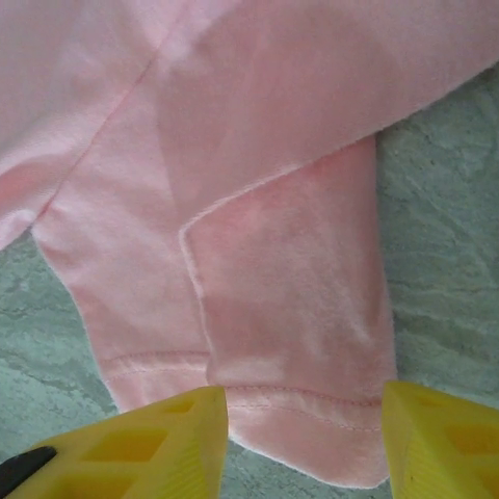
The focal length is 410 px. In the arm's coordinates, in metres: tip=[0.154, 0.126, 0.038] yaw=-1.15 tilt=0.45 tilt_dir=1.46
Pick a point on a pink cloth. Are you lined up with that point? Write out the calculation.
Pink cloth: pixel (177, 145)
Going straight down, the gripper lands at: (330, 365)
Offset right in the picture: about -0.049 m
Offset up in the picture: about 0.060 m
Picture right, in the arm's axes = (cos(yaw), sin(yaw)) = (cos(-1.15), sin(-1.15)) = (0.408, -0.913)
Picture up, in the arm's axes = (-sin(yaw), cos(yaw)) = (0.913, 0.408)
Move = offset right * picture right + offset up * picture up = -0.049 * (0.408, -0.913) + 0.060 * (0.913, 0.408) = (0.035, 0.069) m
New position = tip + move = (0.154, 0.126) + (0.035, 0.069) = (0.189, 0.195) m
Distance to move = sqrt(0.035^2 + 0.069^2) = 0.077 m
Lined up (within 0.02 m)? 0.077 >= 0.02, so no
